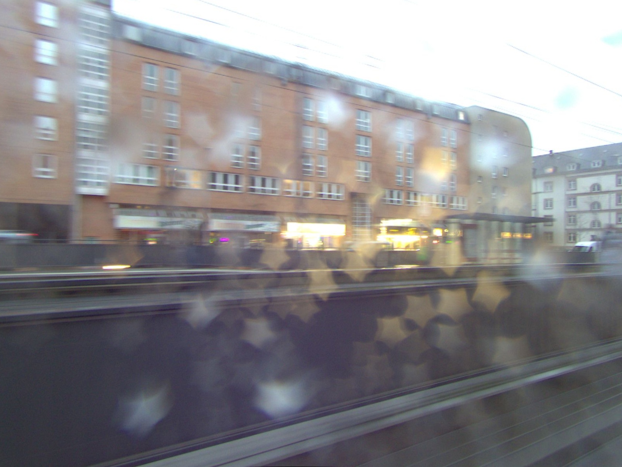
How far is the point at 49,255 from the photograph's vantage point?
12042mm

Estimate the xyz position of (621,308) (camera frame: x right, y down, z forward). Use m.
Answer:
(3.62, 0.84, 4.63)

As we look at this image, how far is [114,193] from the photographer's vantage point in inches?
1195

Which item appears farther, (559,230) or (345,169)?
(559,230)

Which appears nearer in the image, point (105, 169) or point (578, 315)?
point (578, 315)

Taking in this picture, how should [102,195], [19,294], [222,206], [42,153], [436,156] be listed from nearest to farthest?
[19,294] < [42,153] < [102,195] < [222,206] < [436,156]

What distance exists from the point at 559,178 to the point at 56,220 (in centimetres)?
8347

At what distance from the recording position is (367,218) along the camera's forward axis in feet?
148

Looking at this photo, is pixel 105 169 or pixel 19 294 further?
pixel 105 169

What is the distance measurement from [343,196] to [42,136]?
27.9 metres

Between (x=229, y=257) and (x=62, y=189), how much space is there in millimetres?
20982

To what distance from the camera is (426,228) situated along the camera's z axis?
40.5 meters

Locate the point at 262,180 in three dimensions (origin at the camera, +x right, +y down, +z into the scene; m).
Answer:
(-5.19, -5.49, 40.98)

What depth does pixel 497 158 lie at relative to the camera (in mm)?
55575

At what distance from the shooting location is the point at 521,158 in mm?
58715

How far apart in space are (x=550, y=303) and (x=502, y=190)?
5861cm

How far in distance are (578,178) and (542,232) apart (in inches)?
447

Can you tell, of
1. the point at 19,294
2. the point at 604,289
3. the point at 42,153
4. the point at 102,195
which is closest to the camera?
the point at 604,289

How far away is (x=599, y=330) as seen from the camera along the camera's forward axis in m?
4.39

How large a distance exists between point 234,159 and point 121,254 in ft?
84.8

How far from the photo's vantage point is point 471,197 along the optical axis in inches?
2071

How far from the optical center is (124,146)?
30769 millimetres

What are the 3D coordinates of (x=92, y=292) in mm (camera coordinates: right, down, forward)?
(-5640, 1467, 9630)
